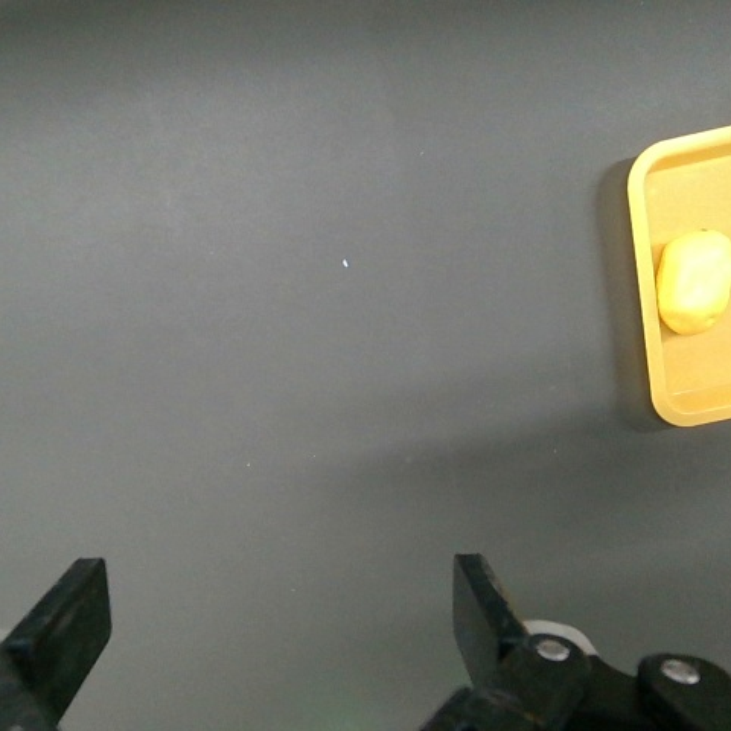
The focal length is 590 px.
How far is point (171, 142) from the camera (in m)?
0.532
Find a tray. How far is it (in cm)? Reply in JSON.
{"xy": [719, 402], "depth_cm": 54.6}
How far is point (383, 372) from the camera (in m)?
0.566
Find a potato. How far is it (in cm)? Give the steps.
Position in the image: (695, 280)
Edge pixels: (695, 230), (695, 332)
Span in the image = 332 - 230 = 102 px
Physical span: about 8.9 cm
Distance from the camera = focal length * physical span / span in the image = 590 * 8.9 / 102 = 51.5 cm
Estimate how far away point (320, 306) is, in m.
0.556
